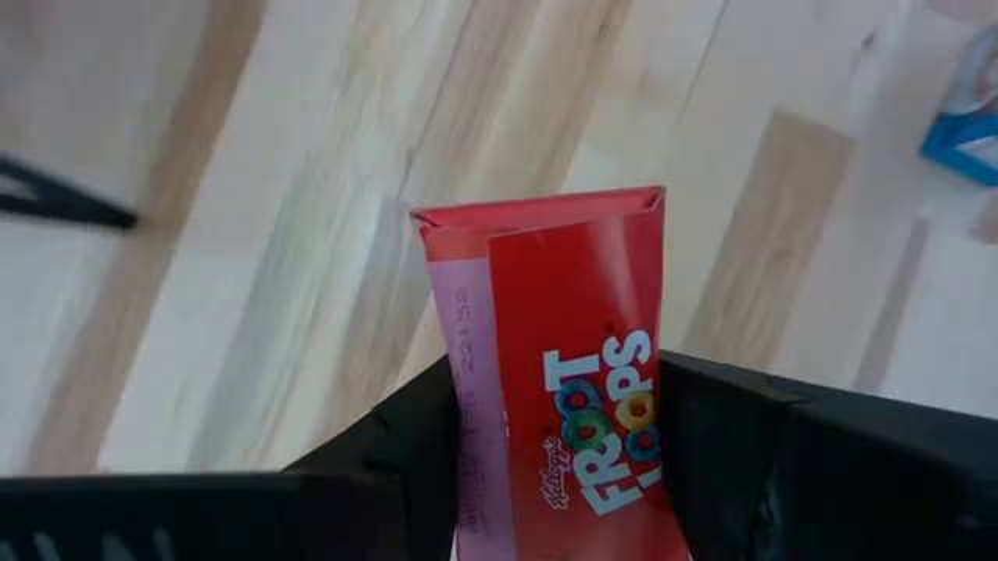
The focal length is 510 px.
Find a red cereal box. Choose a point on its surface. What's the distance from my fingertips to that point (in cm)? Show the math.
Where the fingertips would meet: at (550, 373), depth ≈ 11.0 cm
Red cereal box: at (546, 264), depth ≈ 7.8 cm
Forward = object depth - fingertip depth = 7.8 - 11.0 = -3.2 cm
Right of the fingertips ≈ -0.4 cm
Down from the fingertips ≈ -2.2 cm
Straight-line distance = sqrt(forward^2 + right^2 + down^2) = sqrt((-3.2)^2 + (-0.4)^2 + (-2.2)^2) = 3.9 cm
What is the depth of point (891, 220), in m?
0.266
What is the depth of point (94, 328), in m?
0.257
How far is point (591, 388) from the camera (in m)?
0.081
